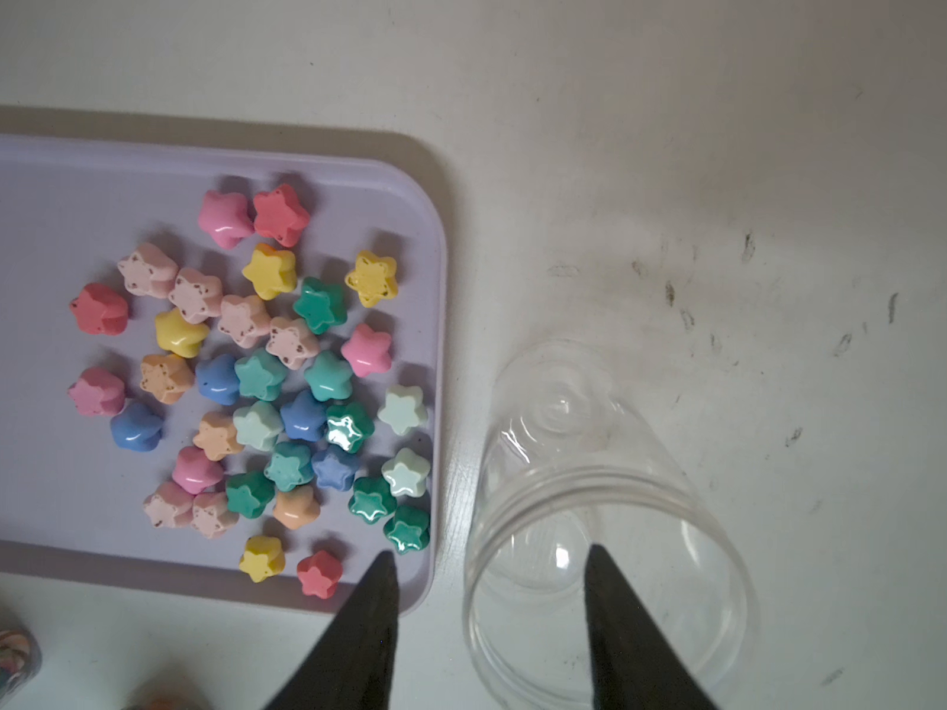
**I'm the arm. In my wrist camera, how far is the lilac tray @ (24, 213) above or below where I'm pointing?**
Up 0.055 m

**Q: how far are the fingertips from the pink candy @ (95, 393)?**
0.226 m

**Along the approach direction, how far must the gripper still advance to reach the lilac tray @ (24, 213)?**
0.138 m

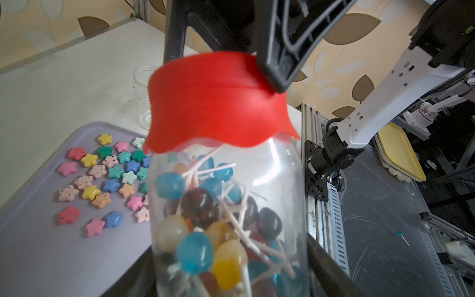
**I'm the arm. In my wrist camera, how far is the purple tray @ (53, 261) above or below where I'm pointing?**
Down 0.142 m

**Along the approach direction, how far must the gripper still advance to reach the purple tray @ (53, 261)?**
0.073 m

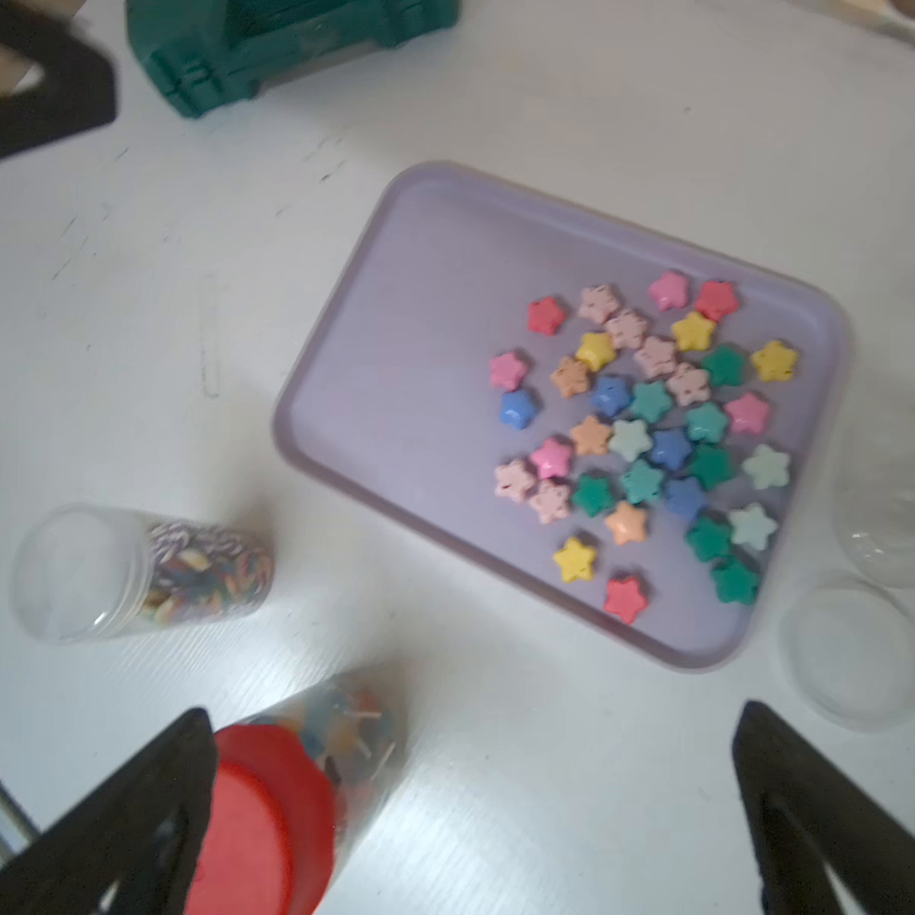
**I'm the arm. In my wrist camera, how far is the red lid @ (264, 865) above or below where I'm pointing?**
Down 0.106 m

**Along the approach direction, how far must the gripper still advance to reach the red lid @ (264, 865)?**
0.032 m

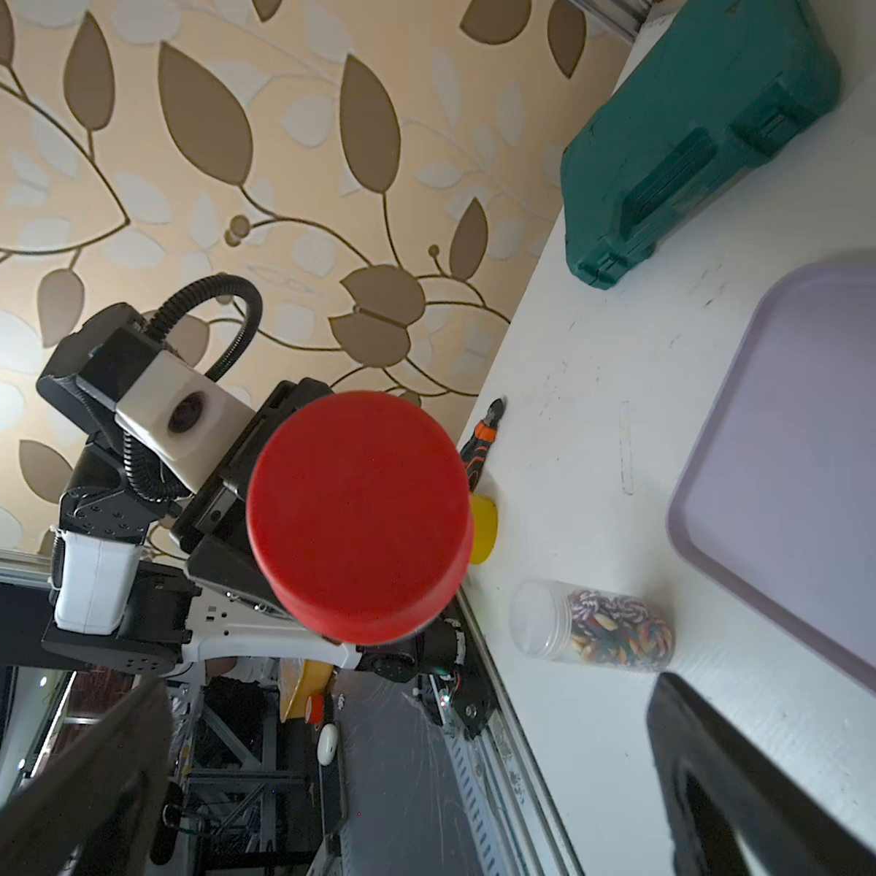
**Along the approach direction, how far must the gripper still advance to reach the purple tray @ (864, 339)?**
0.242 m

